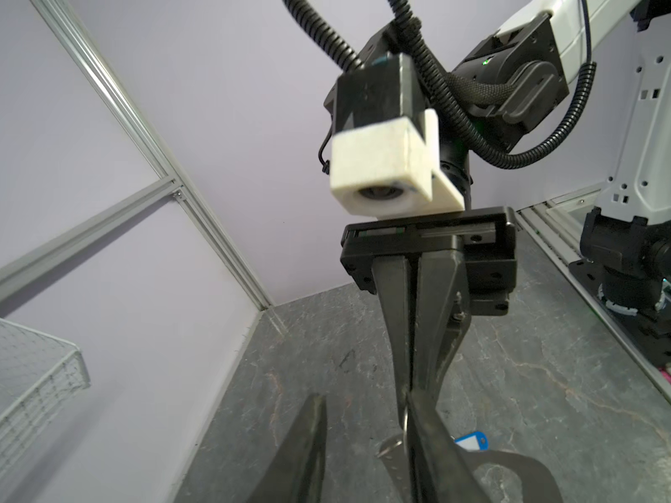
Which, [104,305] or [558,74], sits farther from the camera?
[104,305]

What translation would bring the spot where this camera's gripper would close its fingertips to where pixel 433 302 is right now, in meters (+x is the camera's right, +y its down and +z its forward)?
(0.041, -0.027, 0.042)

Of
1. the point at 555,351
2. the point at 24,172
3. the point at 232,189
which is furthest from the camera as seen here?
the point at 232,189

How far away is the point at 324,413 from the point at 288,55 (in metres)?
0.634

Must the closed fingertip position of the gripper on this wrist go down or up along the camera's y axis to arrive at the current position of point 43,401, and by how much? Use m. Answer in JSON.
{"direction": "down", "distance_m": 0.090}

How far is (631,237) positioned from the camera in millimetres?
303

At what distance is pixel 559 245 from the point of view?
51.5cm

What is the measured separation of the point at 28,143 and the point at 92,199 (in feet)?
0.345

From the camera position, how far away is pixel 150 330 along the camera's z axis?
0.589m

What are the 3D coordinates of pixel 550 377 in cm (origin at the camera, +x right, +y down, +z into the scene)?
(28.9, 15.7, 35.5)

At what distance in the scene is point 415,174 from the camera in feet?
0.298

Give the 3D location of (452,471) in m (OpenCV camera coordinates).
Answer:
(0.026, 0.046, 0.061)

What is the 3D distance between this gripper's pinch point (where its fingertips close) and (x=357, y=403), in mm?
415

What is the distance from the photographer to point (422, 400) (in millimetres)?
84

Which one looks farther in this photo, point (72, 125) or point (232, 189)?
point (232, 189)

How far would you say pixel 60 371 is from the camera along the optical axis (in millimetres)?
319

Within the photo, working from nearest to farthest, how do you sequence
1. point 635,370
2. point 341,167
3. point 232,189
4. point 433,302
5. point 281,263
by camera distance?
point 341,167 → point 433,302 → point 635,370 → point 232,189 → point 281,263

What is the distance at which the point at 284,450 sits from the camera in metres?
0.070

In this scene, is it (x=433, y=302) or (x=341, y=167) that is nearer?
(x=341, y=167)

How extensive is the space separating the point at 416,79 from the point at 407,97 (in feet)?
0.048

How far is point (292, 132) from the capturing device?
63.6 centimetres

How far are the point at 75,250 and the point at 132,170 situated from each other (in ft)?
0.738

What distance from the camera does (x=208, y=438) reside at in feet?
1.843

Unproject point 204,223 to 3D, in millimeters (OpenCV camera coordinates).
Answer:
(-330, -68, 758)

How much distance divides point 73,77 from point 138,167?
0.171m

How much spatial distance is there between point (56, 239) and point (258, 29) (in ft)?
1.568

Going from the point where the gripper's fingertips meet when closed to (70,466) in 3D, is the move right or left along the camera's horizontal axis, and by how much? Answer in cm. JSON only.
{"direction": "left", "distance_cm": 37.8}
